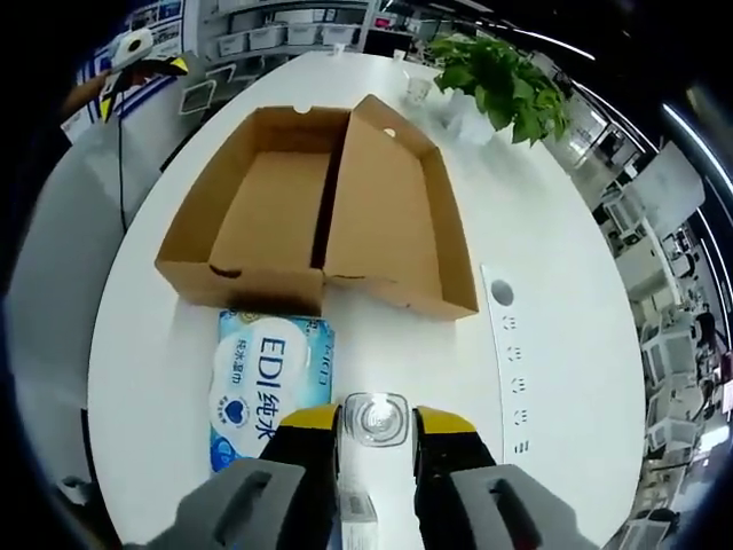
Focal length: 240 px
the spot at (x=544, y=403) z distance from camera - 253 millimeters
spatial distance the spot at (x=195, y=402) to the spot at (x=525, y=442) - 385 millimeters
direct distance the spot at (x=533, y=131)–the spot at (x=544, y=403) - 494 millimeters
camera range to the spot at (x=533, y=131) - 330 millimeters
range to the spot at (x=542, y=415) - 246 millimeters
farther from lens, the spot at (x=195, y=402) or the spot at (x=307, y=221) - the spot at (x=307, y=221)
